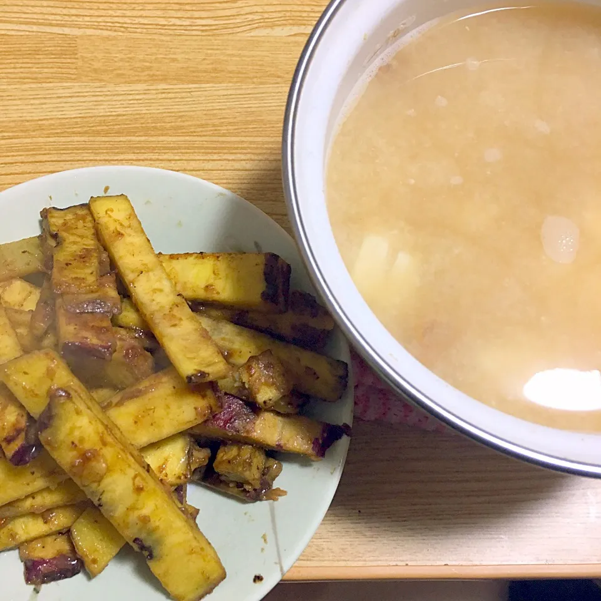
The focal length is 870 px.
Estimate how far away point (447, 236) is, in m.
0.306
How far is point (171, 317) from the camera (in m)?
0.333
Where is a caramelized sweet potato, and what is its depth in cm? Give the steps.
Location: (155, 293)
Endpoints: (99, 197), (208, 379)
Size in the image = sqrt((208 - 99)^2 + (379 - 197)^2) = 212 px
Physical size: about 8.2 cm
Depth = focal length * physical size / size in the image = 870 * 8.2 / 212 = 33.7 cm
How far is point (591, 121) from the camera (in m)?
0.326
